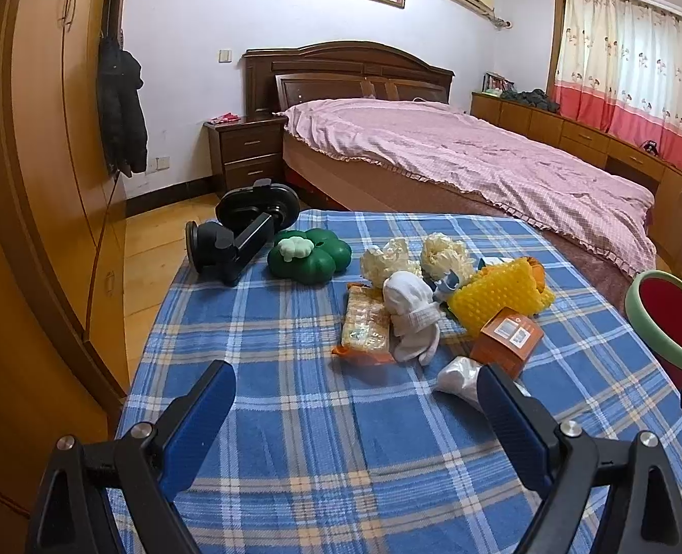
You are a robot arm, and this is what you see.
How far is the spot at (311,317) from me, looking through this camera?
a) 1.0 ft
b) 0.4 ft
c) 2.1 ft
a)
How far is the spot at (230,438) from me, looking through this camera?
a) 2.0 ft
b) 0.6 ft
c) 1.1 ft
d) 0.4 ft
b)
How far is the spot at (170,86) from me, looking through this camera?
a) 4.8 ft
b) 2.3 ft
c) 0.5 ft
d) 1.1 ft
a)
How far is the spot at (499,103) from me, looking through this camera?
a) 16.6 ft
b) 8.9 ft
b)
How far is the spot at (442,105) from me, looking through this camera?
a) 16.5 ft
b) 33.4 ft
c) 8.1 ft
c)
